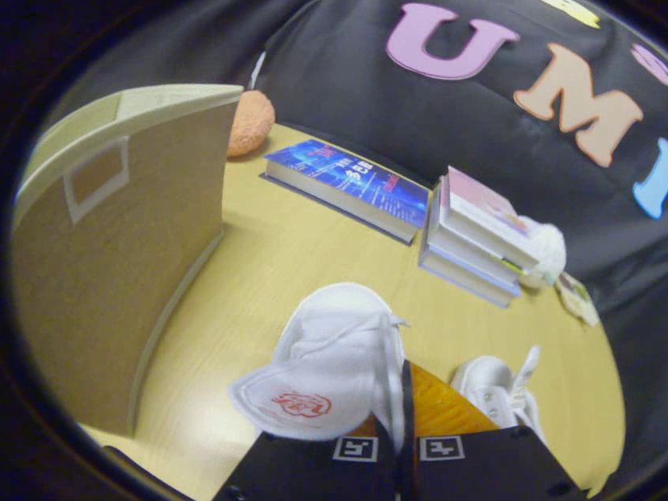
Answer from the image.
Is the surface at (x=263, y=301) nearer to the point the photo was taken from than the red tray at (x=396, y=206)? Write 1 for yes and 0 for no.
No red tray in view, so I can't say.
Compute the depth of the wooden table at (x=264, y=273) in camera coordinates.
0.267 m
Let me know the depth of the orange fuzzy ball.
0.369 m
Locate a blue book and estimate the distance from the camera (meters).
(x=353, y=181), 0.396 m
